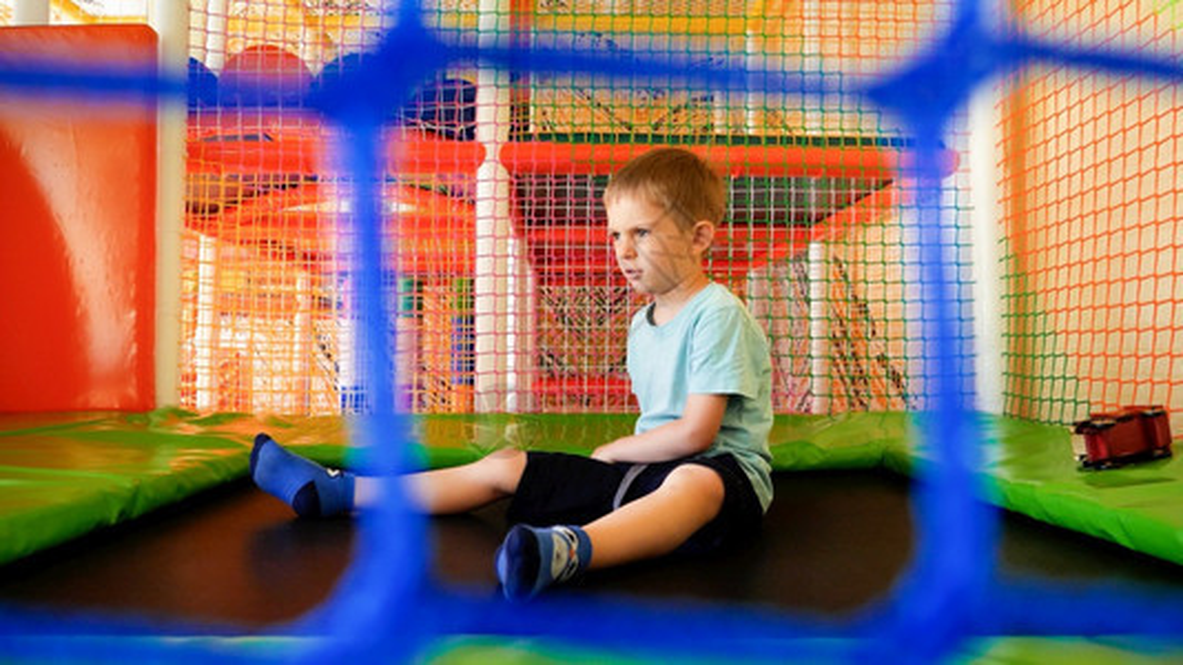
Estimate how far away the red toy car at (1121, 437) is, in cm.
118.0
